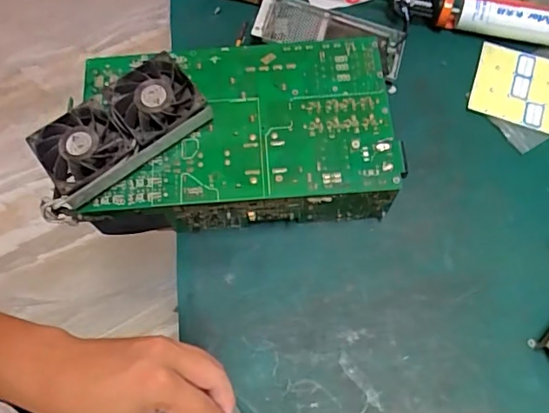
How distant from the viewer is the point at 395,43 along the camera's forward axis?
0.758 m

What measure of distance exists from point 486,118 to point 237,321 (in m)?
0.458

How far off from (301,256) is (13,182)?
1198 mm

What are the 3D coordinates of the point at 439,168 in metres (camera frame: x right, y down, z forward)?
(0.232, -0.054, 0.712)

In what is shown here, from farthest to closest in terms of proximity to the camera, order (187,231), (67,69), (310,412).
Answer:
(67,69), (187,231), (310,412)

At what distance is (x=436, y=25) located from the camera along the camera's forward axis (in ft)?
2.580

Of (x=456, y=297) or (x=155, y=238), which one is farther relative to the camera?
(x=155, y=238)

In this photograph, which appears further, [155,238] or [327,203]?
[155,238]

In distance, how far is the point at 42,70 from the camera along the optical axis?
1641 mm

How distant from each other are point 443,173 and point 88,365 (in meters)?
0.535

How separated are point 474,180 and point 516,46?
0.244m

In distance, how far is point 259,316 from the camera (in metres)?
0.653

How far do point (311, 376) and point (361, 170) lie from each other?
0.851ft

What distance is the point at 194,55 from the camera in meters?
0.661

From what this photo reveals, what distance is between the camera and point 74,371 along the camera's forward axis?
34.4 centimetres

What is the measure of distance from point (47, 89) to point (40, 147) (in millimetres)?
1189

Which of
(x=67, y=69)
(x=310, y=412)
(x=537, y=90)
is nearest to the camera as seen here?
(x=310, y=412)

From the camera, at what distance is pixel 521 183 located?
0.699m

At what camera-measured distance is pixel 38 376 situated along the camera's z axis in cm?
34.4

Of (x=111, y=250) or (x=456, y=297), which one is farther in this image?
(x=111, y=250)

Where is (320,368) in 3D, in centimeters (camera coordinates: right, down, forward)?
(5.6, 20.0, 62.8)

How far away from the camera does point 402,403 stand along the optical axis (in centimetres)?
61.4

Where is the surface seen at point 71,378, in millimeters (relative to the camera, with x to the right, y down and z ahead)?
(-137, 116, 342)
